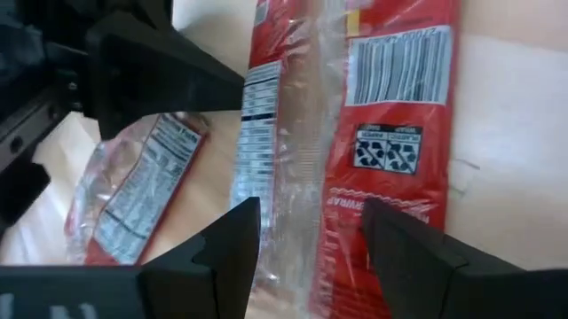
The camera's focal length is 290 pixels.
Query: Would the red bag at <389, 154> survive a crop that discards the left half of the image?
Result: yes
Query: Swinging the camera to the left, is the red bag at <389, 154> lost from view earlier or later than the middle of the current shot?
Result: earlier
